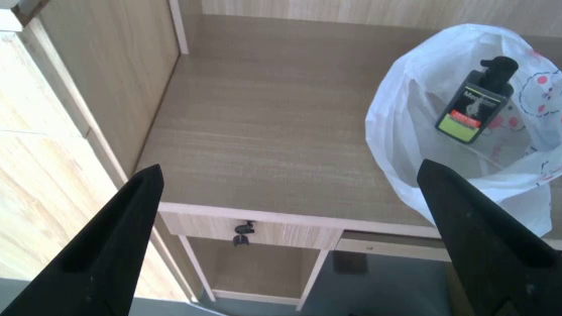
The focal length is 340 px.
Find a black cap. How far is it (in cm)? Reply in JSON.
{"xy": [501, 66], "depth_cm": 41.9}
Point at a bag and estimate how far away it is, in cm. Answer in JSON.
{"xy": [438, 65], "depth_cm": 51.6}
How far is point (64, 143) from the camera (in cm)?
38.1
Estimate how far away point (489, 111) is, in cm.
45.6
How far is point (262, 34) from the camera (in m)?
0.659
